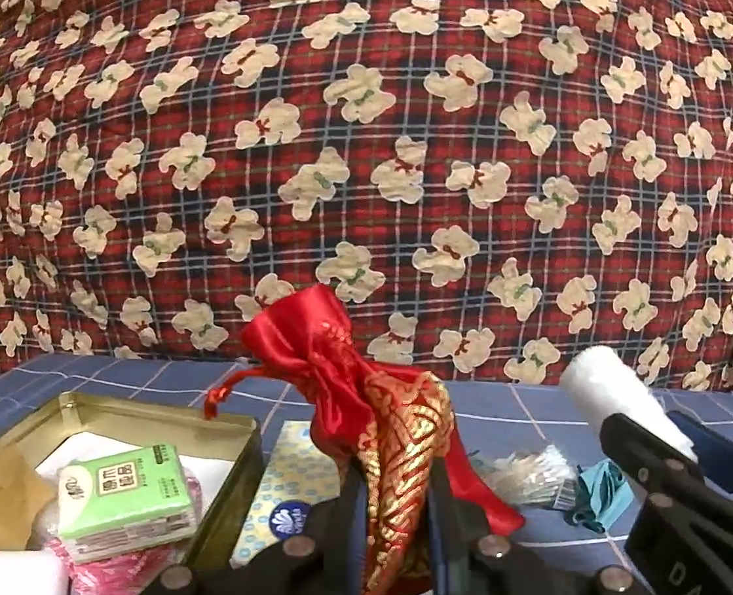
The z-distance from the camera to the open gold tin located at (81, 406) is 26 centimetres.
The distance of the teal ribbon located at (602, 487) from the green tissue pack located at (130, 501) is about 28 centimetres.
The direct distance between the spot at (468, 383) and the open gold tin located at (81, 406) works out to 42 centimetres.
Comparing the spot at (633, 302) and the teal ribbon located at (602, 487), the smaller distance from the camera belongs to the teal ribbon located at (602, 487).
